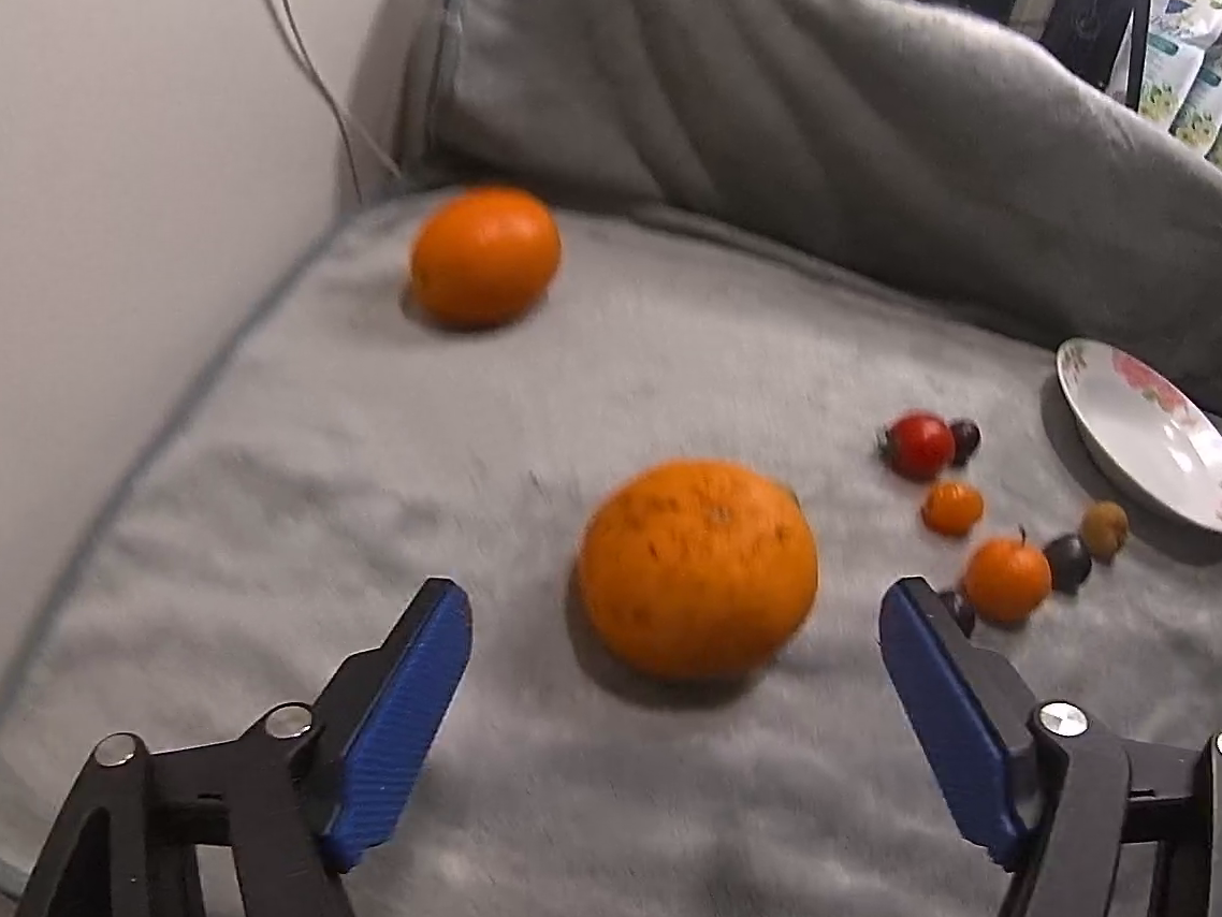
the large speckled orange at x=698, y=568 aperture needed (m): 0.071
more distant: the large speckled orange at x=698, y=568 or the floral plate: floral plate
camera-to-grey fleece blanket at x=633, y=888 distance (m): 0.142
